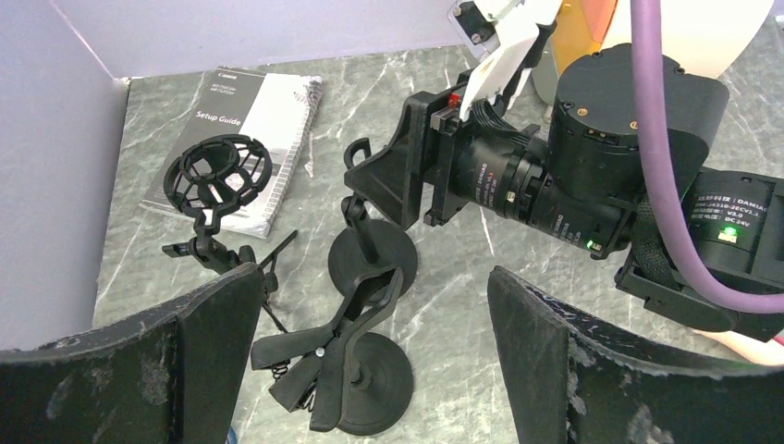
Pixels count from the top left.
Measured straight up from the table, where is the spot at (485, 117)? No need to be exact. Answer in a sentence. It's 28 centimeters up.
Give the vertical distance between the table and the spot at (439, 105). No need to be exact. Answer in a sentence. Its height is 29 centimeters.
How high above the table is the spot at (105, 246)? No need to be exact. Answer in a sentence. Its height is 0 centimeters.
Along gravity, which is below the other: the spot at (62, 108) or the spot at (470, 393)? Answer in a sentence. It's the spot at (470, 393).
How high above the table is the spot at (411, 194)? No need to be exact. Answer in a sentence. It's 24 centimeters up.
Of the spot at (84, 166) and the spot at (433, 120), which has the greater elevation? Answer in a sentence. It's the spot at (433, 120).
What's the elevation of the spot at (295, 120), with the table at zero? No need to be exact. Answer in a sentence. Its height is 2 centimeters.
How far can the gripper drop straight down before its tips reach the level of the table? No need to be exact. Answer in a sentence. The tips are 35 centimeters up.
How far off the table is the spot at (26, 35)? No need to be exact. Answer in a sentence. It's 14 centimeters up.
